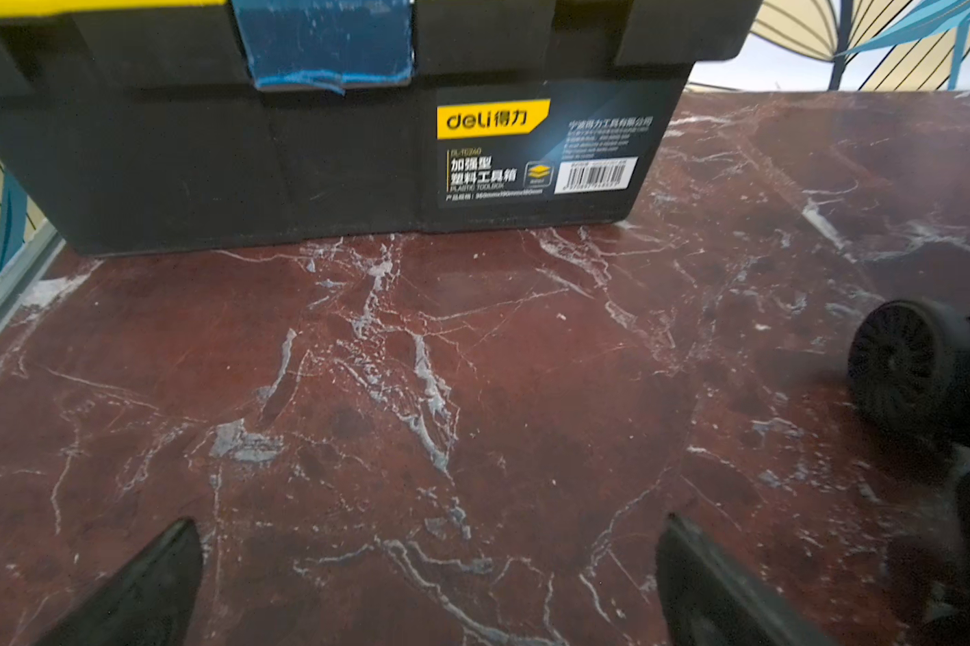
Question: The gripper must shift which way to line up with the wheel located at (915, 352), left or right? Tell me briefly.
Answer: Confirmed: right.

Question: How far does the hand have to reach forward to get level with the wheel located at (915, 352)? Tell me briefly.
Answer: 3.4 inches along the approach axis.

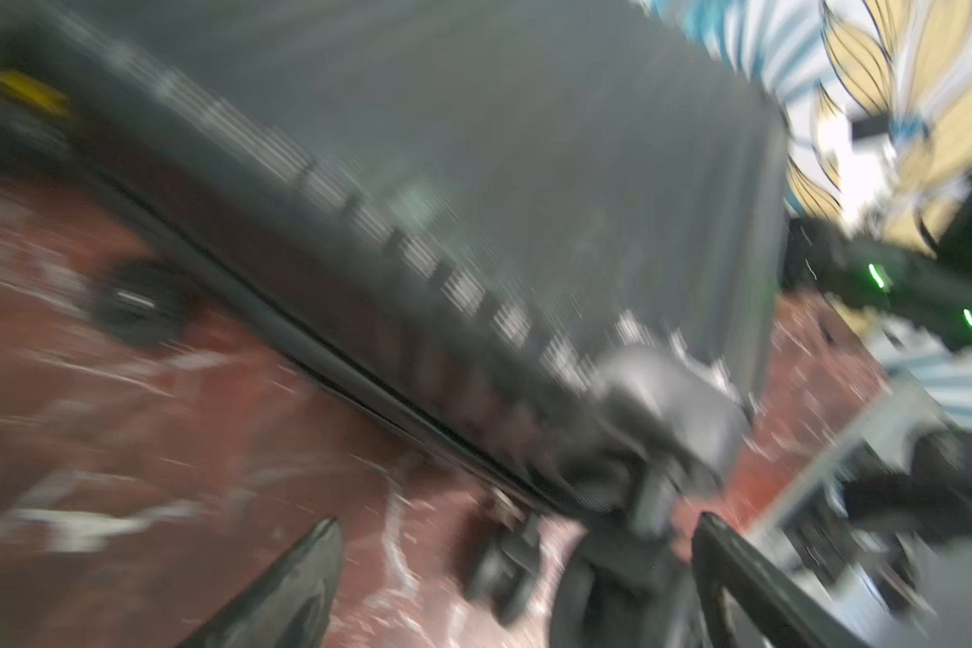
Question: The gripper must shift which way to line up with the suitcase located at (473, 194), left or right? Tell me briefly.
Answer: Confirmed: left.

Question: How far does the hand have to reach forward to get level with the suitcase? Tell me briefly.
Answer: 3.1 inches along the approach axis.

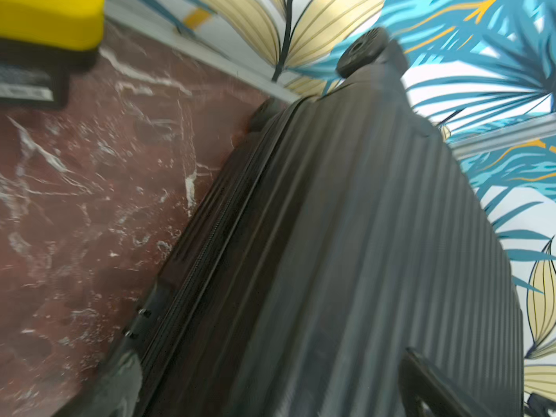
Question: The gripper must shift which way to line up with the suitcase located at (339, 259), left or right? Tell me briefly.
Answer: Confirmed: right.

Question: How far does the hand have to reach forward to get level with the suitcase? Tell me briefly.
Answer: 1.1 inches along the approach axis.

